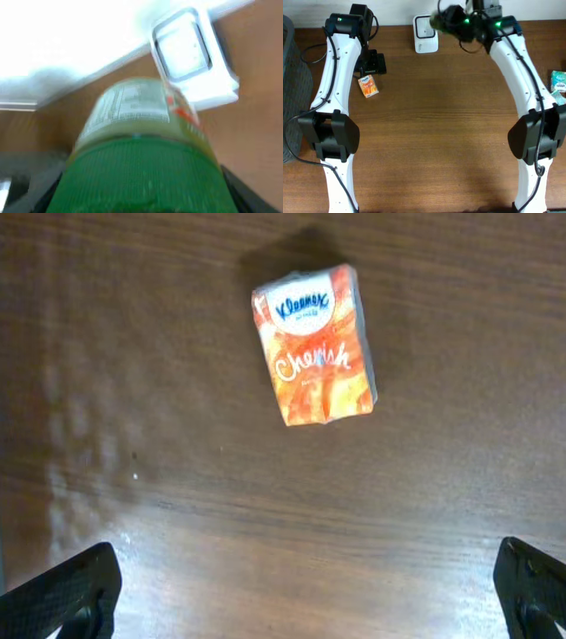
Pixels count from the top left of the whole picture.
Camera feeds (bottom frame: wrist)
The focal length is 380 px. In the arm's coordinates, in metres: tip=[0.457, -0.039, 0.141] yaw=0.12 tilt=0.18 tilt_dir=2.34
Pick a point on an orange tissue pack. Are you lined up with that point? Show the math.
Orange tissue pack: pixel (315, 346)
Spot straight below the gripper: (333, 421)
Offset right in the picture ≈ -0.010 m
Offset up in the picture ≈ 0.040 m
Picture right, in the arm's axes = (cos(yaw), sin(yaw)) = (cos(0.12), sin(0.12)) = (0.993, 0.120)
Picture up, in the arm's axes = (-sin(yaw), cos(yaw)) = (-0.120, 0.993)
Move = offset right × picture right + offset up × picture up = -0.010 × (0.993, 0.120) + 0.040 × (-0.120, 0.993) = (-0.015, 0.039) m
Target = tip + move = (0.457, -0.039) + (-0.015, 0.039) = (0.442, 0.000) m
Length of the move = √((-0.015)² + 0.039²) = 0.042 m
Lined up (within 0.02 m)? 0.042 ≥ 0.02, so no
